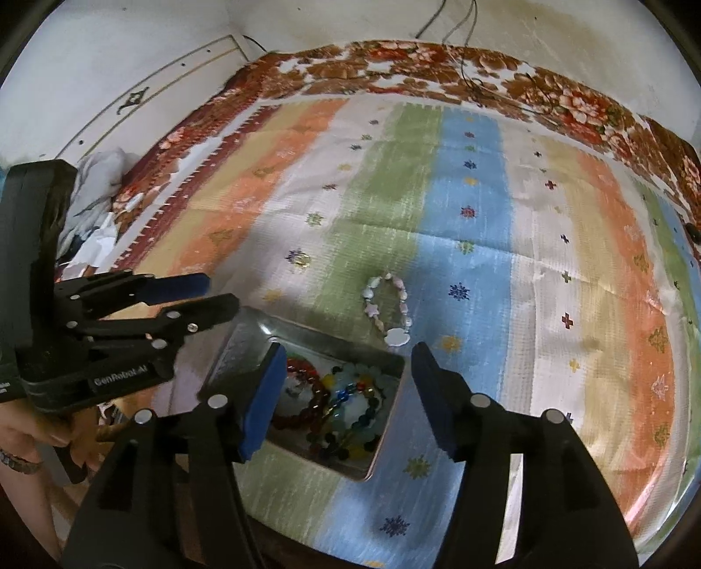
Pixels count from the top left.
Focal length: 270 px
measured depth of pixel (221, 353) (m):
0.197
measured depth of the metal tin near (245, 331) (m):
0.220
measured depth of the striped cloth near (482, 245) (m):
0.289
measured depth of pixel (480, 140) (m):
0.406
measured depth of pixel (318, 63) (m):
0.686
measured depth of pixel (207, 130) (m):
0.579
measured distance pixel (385, 247) to the striped cloth near (482, 245) (m):
0.116
